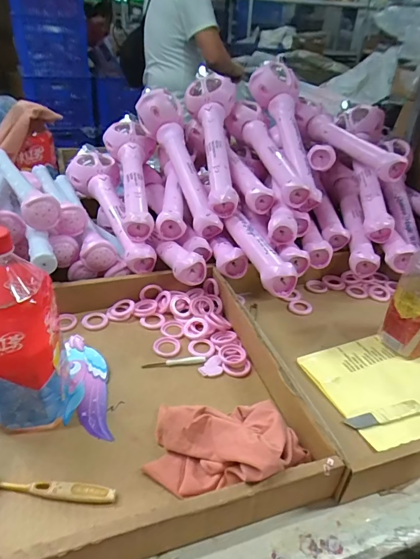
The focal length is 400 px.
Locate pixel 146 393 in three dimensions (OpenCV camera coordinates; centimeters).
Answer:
(-7.8, 14.0, 48.4)

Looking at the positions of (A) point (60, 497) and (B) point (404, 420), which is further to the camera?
(B) point (404, 420)

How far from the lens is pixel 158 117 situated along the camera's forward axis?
73.1 centimetres

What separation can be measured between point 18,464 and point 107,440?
88mm

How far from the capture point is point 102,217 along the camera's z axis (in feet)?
2.544

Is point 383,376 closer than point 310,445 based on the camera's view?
No

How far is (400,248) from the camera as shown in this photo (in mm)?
637

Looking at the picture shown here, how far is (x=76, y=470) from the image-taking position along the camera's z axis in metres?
0.398

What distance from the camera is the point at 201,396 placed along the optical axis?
19.21 inches

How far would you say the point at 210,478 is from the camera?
38.2 cm

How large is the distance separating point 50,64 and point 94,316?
1.764 metres

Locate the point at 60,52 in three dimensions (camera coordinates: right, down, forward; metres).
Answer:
(-0.695, -1.057, 1.841)

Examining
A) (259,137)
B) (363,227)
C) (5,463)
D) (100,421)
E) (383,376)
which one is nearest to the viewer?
(5,463)

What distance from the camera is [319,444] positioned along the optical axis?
15.63 inches

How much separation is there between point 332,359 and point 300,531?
23.3 centimetres

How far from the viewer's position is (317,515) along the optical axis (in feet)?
1.241

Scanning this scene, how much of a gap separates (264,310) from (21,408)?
1.234 ft

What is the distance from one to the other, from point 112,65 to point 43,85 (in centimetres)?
34.3

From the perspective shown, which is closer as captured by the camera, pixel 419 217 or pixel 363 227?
pixel 363 227

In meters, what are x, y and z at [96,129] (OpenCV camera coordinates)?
(-0.587, -0.771, 2.035)

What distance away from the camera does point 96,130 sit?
203.6cm

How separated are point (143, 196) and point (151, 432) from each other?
376mm

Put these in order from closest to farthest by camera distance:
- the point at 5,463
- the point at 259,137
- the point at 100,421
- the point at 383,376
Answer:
the point at 5,463 < the point at 100,421 < the point at 383,376 < the point at 259,137
